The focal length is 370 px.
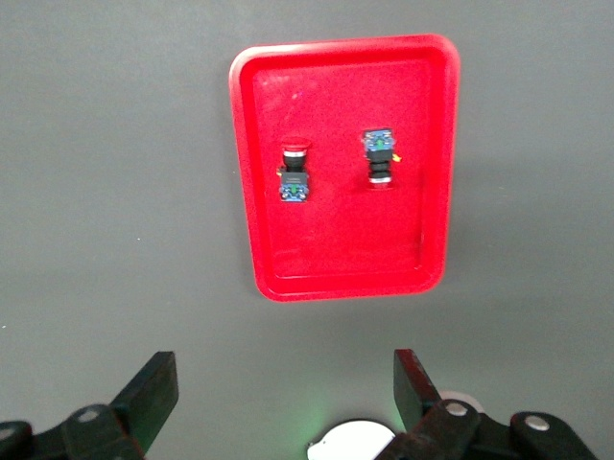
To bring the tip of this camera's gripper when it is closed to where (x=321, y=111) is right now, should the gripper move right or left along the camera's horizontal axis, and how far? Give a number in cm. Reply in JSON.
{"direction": "right", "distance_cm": 2.5}

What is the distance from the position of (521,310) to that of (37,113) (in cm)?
73.1

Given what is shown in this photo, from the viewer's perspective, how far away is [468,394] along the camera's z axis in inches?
25.08

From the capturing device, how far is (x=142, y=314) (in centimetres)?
57.1

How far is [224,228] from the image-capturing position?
521 millimetres

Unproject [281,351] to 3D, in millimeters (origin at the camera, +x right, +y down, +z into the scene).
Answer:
(-46, 189, 600)

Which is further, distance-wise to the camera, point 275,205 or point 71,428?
point 275,205

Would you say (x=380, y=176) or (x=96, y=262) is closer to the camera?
(x=380, y=176)

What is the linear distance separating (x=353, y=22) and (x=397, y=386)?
0.42 m

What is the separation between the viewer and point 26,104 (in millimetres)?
456

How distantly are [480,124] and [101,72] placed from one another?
0.47 metres

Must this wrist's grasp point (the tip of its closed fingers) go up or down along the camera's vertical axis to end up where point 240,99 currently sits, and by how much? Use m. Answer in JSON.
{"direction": "up", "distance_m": 0.220}

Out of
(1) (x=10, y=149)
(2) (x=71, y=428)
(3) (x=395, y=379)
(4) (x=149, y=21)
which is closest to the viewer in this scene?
(2) (x=71, y=428)

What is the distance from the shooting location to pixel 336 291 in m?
0.53

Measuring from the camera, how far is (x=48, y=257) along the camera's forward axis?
533 mm

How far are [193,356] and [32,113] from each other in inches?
16.13

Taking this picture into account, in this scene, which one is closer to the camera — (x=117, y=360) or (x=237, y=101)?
(x=237, y=101)

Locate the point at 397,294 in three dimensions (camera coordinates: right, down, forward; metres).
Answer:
(0.133, 0.092, 0.564)

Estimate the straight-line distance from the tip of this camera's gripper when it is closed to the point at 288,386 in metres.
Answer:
0.50

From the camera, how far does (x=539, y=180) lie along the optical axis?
50.0 cm

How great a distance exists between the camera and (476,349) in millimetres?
603

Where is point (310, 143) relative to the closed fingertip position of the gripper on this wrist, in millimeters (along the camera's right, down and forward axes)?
(11, -177, 305)

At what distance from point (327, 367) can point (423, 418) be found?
0.53 meters

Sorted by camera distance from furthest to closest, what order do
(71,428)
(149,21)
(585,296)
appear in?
(585,296) → (149,21) → (71,428)

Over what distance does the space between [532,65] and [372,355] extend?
1.520 feet

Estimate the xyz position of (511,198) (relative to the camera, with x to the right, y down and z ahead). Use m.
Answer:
(0.278, -0.049, 0.510)

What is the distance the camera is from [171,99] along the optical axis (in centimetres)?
45.7
